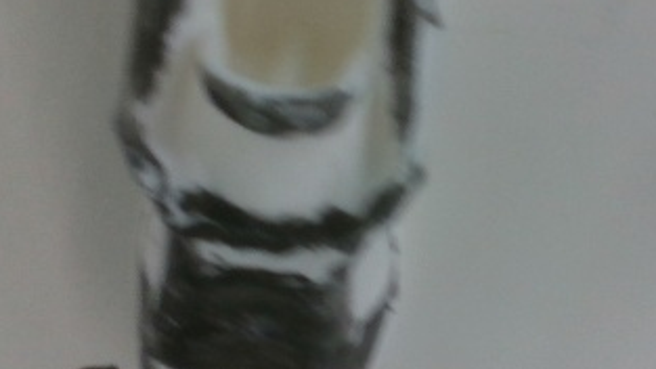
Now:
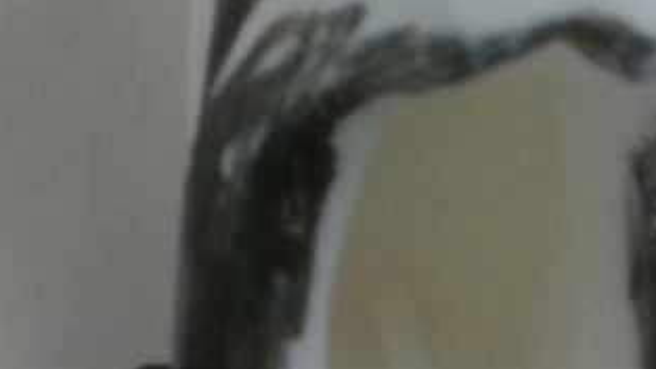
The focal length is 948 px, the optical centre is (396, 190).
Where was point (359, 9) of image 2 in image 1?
out of view
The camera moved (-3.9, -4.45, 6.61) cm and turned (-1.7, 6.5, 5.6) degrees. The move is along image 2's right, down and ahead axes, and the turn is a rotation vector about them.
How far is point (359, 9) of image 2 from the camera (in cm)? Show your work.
Match in image 1: out of view, so can't triangulate
Estimated depth ~ 6.8 cm
